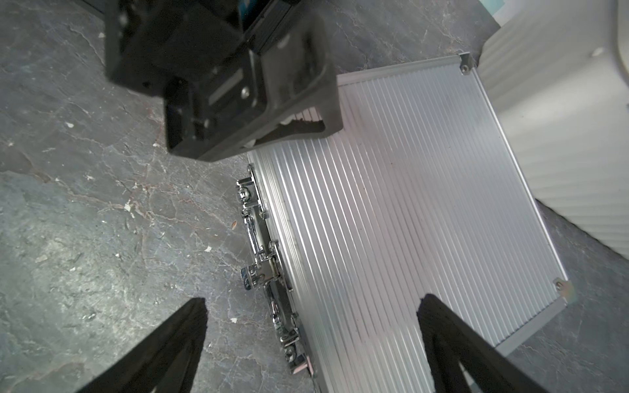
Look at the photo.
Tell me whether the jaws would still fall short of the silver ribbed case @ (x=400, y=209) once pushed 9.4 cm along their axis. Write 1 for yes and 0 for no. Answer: 0
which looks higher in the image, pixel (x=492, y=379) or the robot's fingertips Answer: the robot's fingertips
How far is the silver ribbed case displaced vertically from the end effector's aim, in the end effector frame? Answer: 0.9 cm up
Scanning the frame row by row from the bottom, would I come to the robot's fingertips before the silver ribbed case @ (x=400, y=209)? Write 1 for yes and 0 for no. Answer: 1
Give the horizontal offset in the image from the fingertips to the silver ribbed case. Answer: 6.2 cm right
